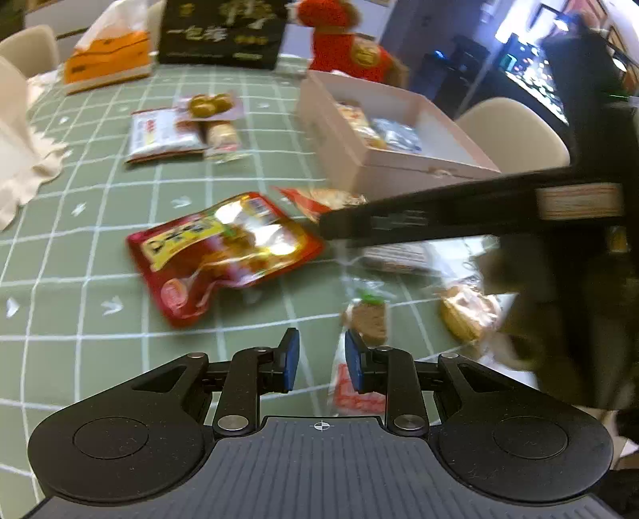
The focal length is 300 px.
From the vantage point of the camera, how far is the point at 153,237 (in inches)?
7.63

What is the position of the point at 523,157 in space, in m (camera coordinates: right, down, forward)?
(0.549, -0.290, 0.635)

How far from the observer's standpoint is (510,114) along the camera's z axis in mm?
656

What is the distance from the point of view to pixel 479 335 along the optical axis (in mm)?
210

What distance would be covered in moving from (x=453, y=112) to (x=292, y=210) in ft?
7.345

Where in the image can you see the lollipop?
(366, 319)

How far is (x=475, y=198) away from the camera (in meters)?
0.090

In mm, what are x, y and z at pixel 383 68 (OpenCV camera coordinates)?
(110, -344, 435)

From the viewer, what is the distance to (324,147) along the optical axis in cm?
29.8

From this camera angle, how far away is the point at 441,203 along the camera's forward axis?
97mm

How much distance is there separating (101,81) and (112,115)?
12.9cm

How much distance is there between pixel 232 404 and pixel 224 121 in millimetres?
294

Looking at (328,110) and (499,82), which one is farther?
(499,82)

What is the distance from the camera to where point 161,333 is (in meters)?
0.167

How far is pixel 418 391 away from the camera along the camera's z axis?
0.237 ft

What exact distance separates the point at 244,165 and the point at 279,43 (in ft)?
1.085

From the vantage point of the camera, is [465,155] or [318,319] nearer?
[318,319]

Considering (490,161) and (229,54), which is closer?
(490,161)
